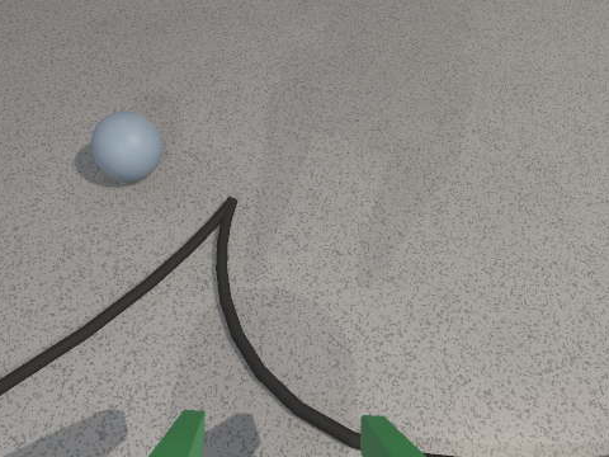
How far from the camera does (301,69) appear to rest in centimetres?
33.5

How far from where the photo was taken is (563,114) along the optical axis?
1.083 feet

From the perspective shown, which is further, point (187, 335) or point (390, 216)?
point (390, 216)

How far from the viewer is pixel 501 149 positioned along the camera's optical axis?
0.301 m

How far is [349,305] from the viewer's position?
8.57 inches

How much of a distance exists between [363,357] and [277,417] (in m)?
0.052

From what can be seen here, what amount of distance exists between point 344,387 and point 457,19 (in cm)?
37.5

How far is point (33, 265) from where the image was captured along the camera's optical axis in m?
0.209

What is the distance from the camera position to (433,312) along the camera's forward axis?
221 millimetres

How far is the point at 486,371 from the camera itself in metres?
0.206

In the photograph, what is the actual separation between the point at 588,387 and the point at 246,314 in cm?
17.3

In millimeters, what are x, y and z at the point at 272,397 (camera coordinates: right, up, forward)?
(-16, -81, 186)

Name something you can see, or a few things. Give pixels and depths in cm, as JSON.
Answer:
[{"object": "ball", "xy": [127, 145], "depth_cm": 21.9}]

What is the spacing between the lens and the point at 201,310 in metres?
0.206

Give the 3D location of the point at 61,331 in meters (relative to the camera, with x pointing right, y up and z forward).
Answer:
(-0.125, -0.053, 0.191)

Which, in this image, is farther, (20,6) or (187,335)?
(20,6)

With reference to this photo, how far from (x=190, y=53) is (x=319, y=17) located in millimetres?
135

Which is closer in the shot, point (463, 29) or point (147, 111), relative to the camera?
point (147, 111)
